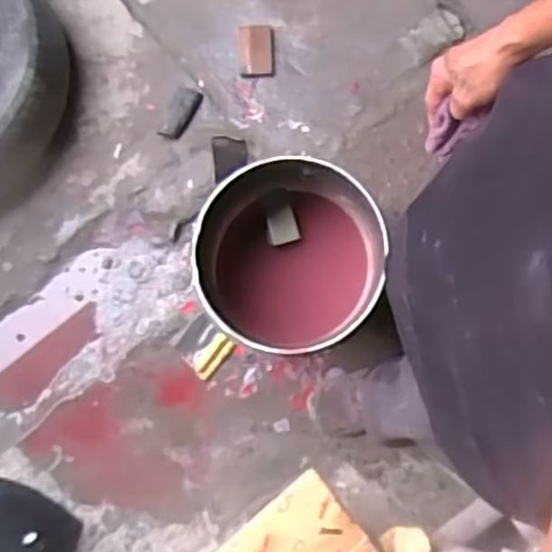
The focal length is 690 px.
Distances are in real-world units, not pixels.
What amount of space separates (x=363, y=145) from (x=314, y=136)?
0.354 ft

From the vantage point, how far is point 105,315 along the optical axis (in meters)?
1.403

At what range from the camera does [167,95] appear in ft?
4.708

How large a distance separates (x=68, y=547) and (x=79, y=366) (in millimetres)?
316

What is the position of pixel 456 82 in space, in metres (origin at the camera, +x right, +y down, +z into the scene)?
(0.175, -0.188, 0.638)

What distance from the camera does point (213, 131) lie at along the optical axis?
4.619ft

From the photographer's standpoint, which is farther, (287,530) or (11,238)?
(11,238)

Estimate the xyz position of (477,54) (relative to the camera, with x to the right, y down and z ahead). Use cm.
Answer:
(18.7, -20.6, 60.8)

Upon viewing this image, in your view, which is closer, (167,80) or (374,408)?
(374,408)

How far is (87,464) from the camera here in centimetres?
136.6

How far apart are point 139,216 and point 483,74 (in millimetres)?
912

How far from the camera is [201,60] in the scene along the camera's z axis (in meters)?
1.436

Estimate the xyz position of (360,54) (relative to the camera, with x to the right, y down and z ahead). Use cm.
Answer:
(18.3, -47.8, 142.5)

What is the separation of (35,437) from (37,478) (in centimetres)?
7.2

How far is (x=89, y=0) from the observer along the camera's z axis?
4.817ft

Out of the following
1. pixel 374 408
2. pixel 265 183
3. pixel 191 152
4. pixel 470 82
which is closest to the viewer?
pixel 470 82

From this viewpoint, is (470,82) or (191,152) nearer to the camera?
(470,82)

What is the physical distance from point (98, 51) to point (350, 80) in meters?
0.538

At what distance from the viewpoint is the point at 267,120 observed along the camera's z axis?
1.431 metres

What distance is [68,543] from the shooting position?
4.402ft

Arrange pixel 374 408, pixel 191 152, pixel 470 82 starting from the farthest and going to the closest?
pixel 191 152
pixel 374 408
pixel 470 82

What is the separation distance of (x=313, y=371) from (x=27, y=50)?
31.89 inches

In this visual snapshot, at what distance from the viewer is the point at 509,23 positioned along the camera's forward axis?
1.884 feet
